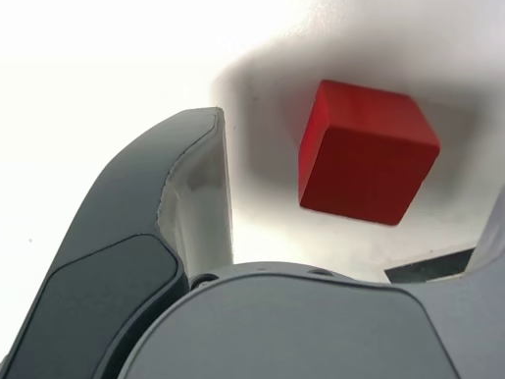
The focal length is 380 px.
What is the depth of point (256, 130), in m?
0.18
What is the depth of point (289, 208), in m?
0.21
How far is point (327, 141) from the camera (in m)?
0.13
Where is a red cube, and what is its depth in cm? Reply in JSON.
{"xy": [365, 152], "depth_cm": 13.2}
